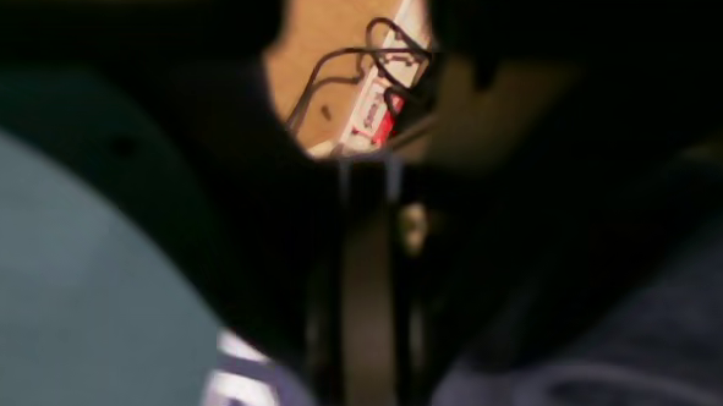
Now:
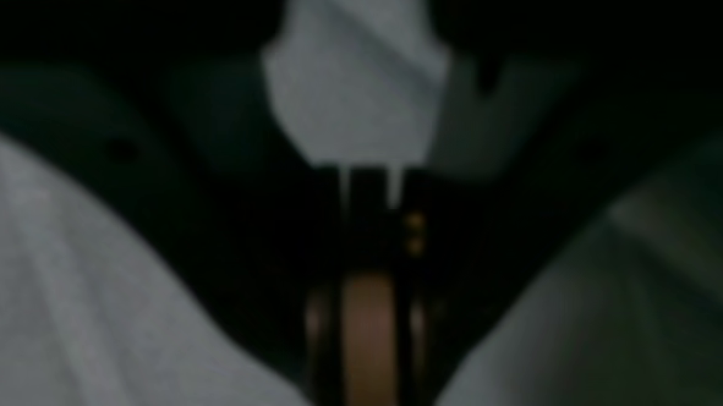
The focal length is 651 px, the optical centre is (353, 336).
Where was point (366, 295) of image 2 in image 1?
moved
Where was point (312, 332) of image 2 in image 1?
on the gripper
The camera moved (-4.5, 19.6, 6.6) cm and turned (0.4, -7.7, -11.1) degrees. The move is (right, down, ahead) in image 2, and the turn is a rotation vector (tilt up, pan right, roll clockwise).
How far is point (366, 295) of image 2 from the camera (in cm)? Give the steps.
In image 1: it moved, so can't triangulate
Depth ≈ 8.9 cm
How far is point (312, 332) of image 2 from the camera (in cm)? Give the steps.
In image 1: it moves with the camera, so can't triangulate
Depth ≈ 9.0 cm
